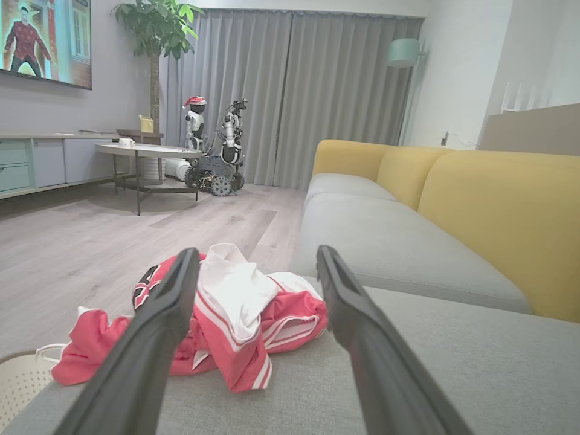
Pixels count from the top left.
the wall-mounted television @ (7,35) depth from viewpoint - 161.4 centimeters
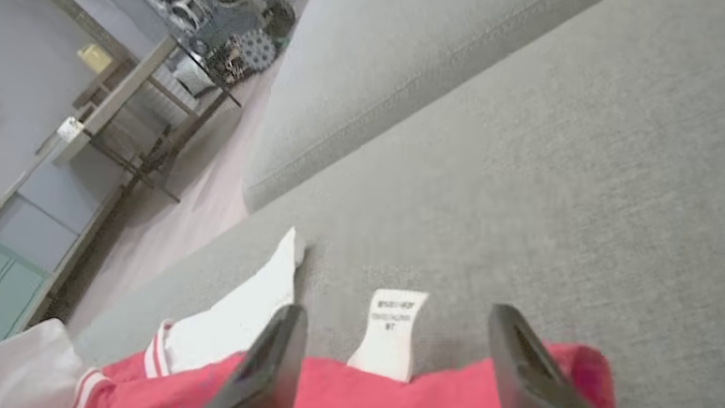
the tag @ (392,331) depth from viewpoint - 15.4 centimeters
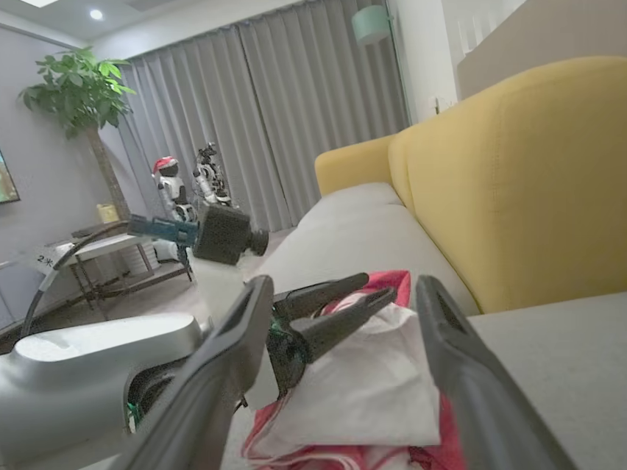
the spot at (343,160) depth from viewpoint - 286.8 centimeters
